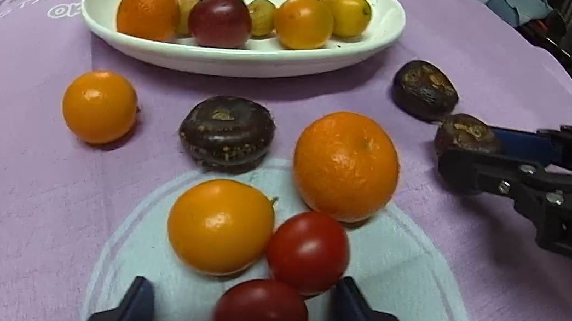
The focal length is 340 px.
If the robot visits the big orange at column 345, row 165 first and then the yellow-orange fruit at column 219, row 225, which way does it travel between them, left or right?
Left
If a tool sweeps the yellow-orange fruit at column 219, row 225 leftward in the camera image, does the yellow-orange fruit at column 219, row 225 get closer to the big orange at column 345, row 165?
No
